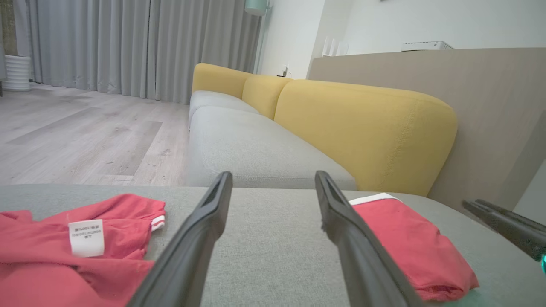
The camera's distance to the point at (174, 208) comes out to 0.312 metres.
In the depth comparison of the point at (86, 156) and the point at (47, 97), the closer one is the point at (86, 156).
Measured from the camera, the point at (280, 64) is 2.420 metres away.
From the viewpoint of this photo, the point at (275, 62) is 2.550 metres away.
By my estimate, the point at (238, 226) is 0.299 metres from the camera.
